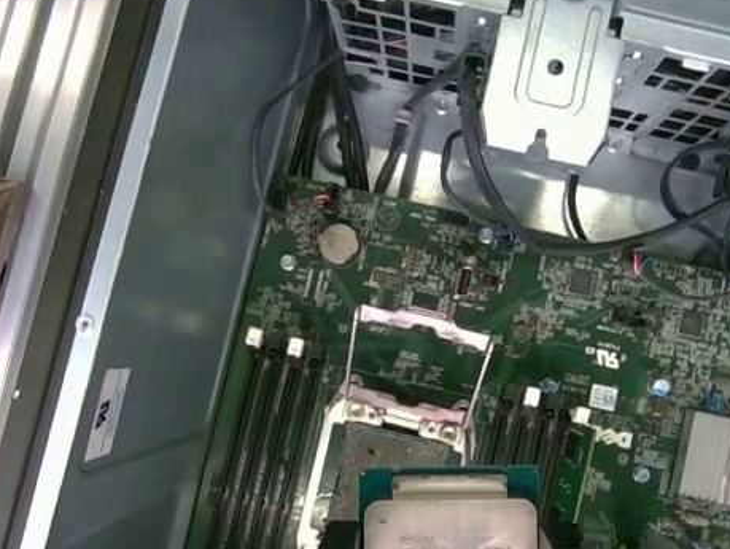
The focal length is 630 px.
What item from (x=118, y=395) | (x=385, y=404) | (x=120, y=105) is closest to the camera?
(x=120, y=105)

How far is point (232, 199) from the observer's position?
28.2cm

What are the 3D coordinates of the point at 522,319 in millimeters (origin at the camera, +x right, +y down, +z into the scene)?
(79, 22, 310)

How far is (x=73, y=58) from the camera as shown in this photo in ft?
1.23

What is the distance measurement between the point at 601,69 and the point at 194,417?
0.23 metres

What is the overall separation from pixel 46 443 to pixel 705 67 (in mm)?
263

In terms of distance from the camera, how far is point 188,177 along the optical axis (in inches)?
8.86

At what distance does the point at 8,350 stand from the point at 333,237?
0.20 metres

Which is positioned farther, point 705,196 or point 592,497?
point 705,196

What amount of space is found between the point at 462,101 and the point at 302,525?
0.21 meters

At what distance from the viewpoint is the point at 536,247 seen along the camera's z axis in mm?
295

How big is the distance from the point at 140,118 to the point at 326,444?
0.19m

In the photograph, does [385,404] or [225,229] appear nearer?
[225,229]

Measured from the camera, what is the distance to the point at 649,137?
1.058 ft

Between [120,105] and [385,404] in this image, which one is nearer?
[120,105]

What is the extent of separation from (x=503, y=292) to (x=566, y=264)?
0.04 meters

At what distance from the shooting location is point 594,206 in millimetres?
326

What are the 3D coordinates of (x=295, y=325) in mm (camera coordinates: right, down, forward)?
(-35, 26, 321)

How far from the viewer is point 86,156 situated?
180 millimetres

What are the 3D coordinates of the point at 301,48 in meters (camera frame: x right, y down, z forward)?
(-0.032, -0.115, 0.329)

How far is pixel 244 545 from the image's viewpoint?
309 millimetres

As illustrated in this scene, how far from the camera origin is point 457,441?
0.30 meters

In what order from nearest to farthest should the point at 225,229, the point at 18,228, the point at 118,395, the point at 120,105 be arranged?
the point at 120,105 → the point at 118,395 → the point at 225,229 → the point at 18,228
